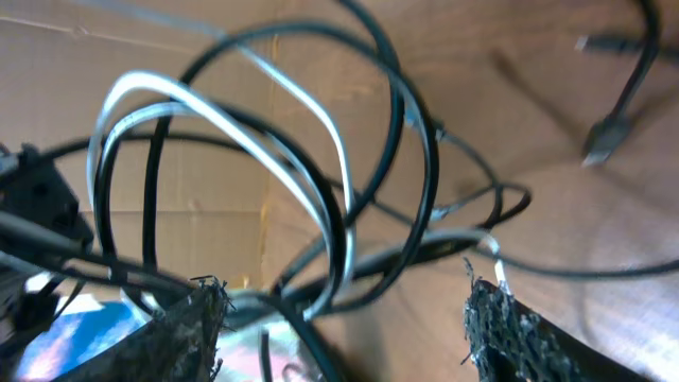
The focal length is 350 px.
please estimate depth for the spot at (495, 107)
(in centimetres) 27.3 cm
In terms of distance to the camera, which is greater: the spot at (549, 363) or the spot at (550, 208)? the spot at (550, 208)
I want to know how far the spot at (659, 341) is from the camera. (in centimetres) 17.8 cm
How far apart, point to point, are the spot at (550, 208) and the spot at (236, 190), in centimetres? 77.2 cm
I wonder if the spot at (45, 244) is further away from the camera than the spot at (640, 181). no
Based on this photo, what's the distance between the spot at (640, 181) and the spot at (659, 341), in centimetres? 8.3 cm
